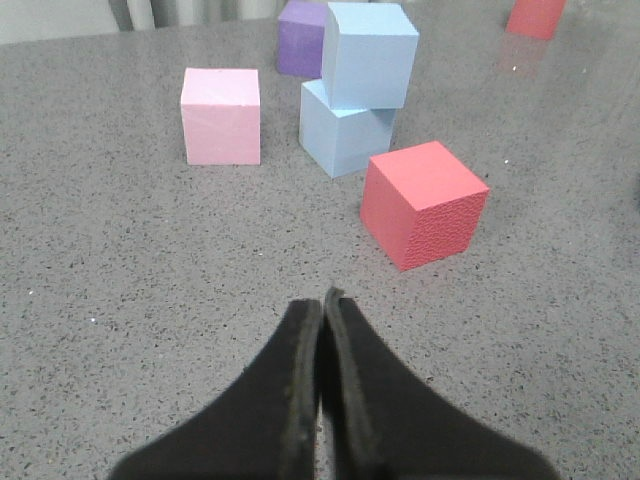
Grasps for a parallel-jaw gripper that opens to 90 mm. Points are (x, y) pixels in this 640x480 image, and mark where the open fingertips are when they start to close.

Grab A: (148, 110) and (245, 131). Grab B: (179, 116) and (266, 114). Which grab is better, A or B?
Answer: B

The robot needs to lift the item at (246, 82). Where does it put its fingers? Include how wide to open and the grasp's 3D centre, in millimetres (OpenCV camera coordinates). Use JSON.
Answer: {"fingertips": [[174, 117], [272, 117]], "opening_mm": 83, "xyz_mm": [-84, -87, 428]}

